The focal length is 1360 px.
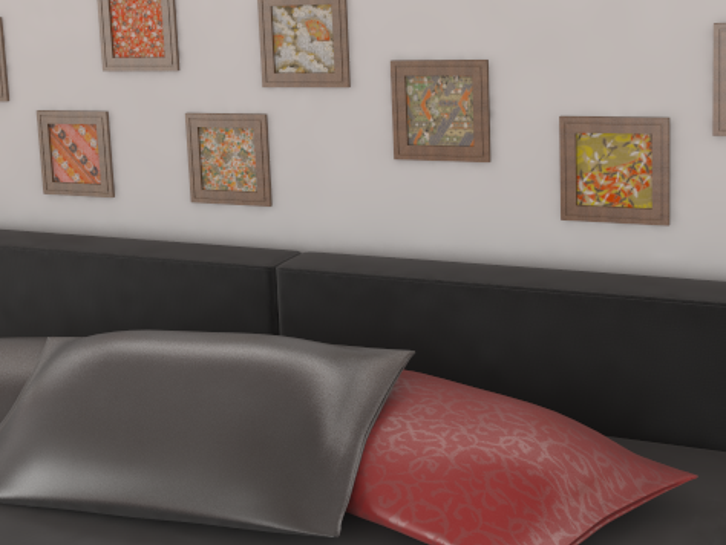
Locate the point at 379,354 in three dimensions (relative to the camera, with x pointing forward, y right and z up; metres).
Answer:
(2.35, 0.03, -0.14)

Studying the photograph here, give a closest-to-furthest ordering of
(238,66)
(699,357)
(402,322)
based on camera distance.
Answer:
1. (699,357)
2. (402,322)
3. (238,66)

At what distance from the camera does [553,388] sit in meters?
2.55

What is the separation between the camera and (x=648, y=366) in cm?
247

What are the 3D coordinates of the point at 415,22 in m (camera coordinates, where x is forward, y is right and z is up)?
(2.68, 0.10, 0.49)

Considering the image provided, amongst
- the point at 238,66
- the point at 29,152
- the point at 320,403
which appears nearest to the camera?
the point at 320,403

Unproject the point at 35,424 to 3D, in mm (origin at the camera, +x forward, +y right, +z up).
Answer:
(2284, -555, -260)

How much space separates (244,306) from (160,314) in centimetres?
21

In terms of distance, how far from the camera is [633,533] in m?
2.12

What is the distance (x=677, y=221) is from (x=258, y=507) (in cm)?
99

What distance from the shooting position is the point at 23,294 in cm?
302

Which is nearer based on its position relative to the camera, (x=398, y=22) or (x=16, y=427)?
(x=16, y=427)

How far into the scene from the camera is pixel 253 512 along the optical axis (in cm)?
210

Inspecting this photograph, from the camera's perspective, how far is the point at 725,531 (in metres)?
2.17

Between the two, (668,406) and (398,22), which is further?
(398,22)

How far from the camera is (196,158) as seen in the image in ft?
9.70

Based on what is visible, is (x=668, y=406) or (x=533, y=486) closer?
(x=533, y=486)

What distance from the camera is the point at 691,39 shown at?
8.14ft

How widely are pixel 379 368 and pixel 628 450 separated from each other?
0.42m

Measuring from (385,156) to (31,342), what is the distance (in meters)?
0.80

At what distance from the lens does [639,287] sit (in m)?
2.48

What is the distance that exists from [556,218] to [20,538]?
3.87 ft

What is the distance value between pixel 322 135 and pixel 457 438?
0.90 meters
